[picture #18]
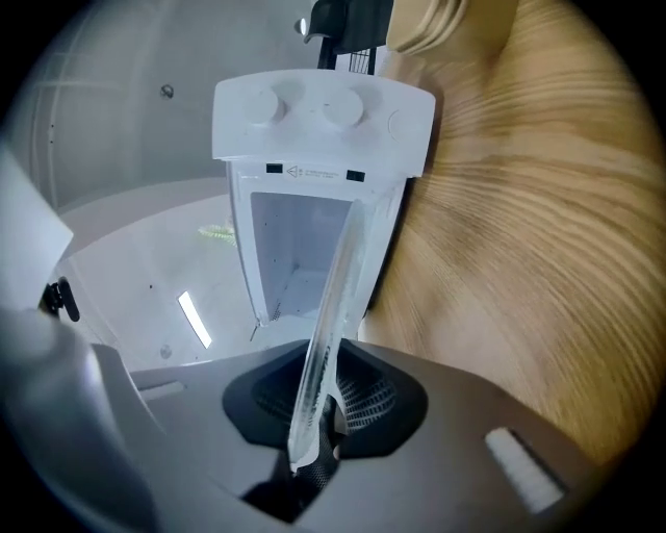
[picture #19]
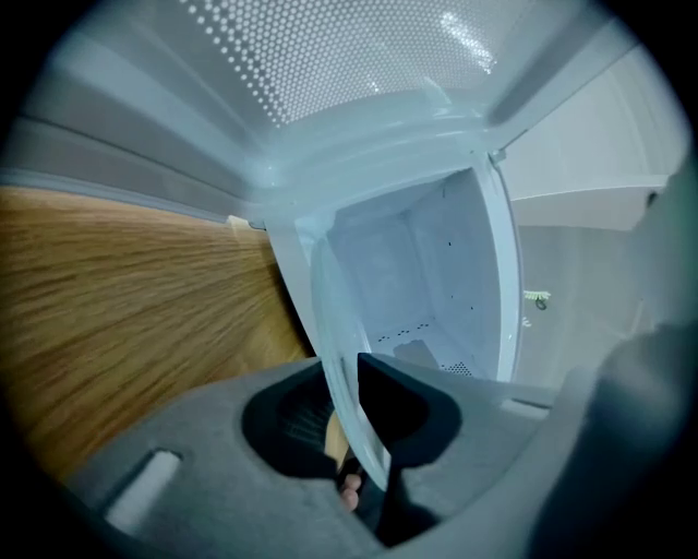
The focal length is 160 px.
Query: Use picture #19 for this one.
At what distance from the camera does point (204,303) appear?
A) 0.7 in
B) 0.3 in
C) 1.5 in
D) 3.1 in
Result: D
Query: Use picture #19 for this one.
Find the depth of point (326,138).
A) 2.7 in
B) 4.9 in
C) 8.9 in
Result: A
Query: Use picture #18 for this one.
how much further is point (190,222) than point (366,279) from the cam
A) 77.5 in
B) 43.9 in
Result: A
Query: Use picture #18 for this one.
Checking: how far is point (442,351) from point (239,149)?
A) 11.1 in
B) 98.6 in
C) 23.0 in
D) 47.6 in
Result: A
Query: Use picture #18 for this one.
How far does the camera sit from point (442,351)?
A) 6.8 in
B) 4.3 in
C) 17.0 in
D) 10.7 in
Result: B
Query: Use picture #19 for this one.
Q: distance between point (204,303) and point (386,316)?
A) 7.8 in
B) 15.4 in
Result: B
